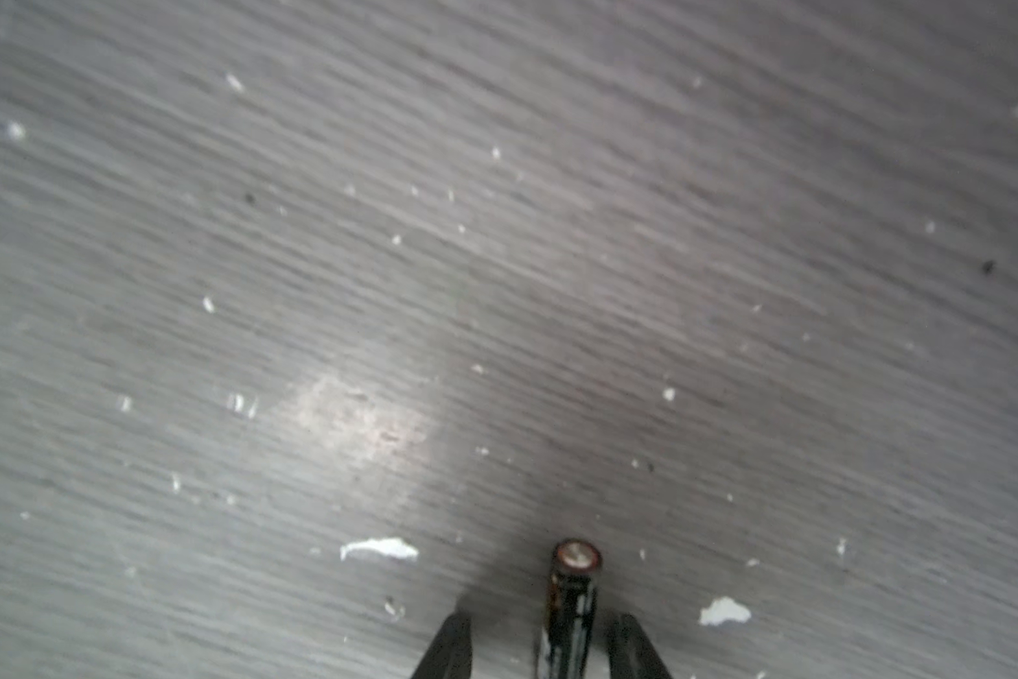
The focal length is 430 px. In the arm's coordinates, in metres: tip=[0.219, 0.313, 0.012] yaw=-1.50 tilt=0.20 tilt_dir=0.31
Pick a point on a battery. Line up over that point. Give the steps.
Battery: pixel (574, 559)
Going straight down, the gripper lands at: (538, 636)
Offset right in the image ~ 0.007 m
Offset up in the image ~ 0.020 m
Image right, in the arm's axes = (cos(yaw), sin(yaw)) = (cos(-1.50), sin(-1.50)) = (0.071, -0.997)
Image up, in the arm's axes = (-sin(yaw), cos(yaw)) = (0.997, 0.071)
Move = offset right * image right + offset up * image up = 0.007 * (0.071, -0.997) + 0.020 * (0.997, 0.071) = (0.020, -0.006) m
Target = tip + move = (0.219, 0.313) + (0.020, -0.006) = (0.239, 0.307) m
Length of the move = sqrt(0.020**2 + (-0.006)**2) = 0.021 m
Lined up to begin with (within 0.02 m)? 0.021 >= 0.02, so no
